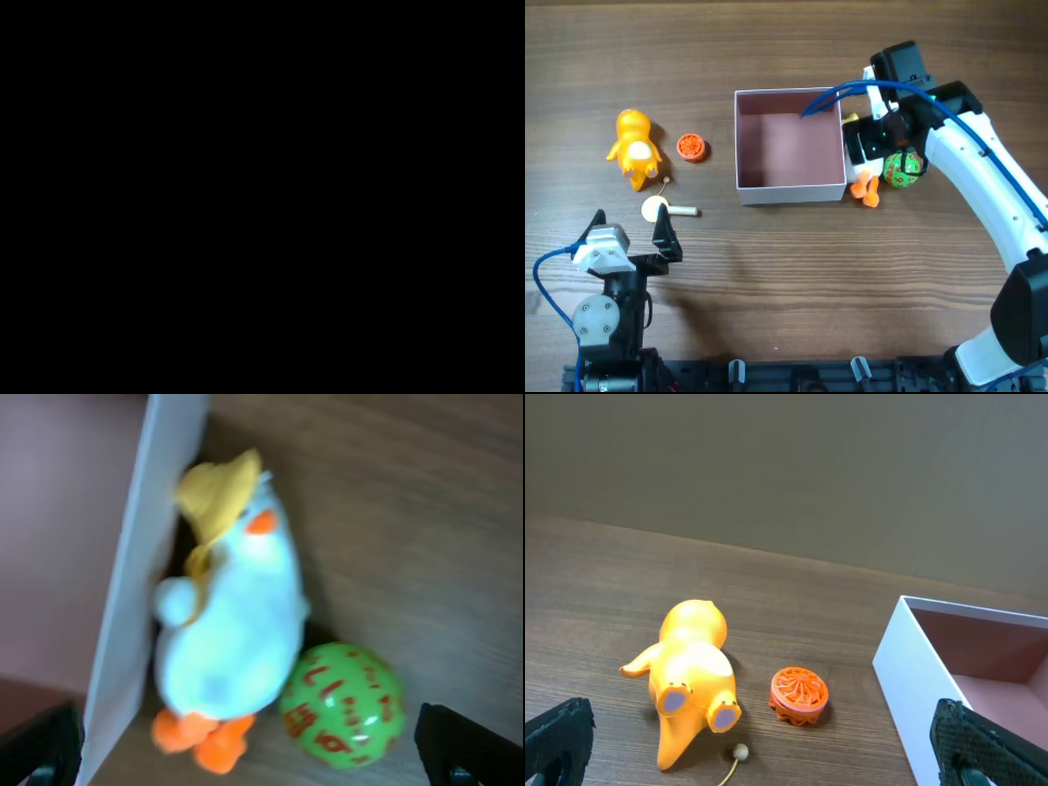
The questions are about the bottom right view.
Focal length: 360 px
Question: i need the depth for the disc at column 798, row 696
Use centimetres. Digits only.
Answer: 30.7

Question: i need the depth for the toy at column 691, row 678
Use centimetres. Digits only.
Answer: 24.3

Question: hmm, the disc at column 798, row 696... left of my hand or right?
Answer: right

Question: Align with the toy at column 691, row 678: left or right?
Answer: left

